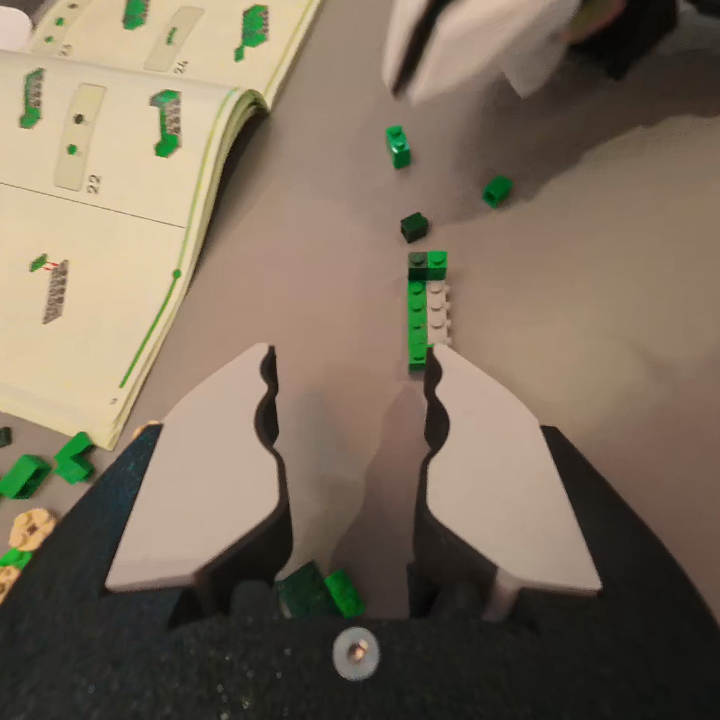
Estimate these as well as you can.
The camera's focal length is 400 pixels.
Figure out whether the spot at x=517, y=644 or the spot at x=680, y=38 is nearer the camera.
The spot at x=517, y=644.
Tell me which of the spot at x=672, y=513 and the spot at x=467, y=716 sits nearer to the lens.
The spot at x=467, y=716.
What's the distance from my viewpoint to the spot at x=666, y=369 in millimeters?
159 mm.
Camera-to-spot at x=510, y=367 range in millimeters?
165 mm.
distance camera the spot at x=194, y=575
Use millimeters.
60 mm.
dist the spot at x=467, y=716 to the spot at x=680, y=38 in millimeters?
301 mm.
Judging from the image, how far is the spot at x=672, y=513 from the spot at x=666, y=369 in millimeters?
54 mm.
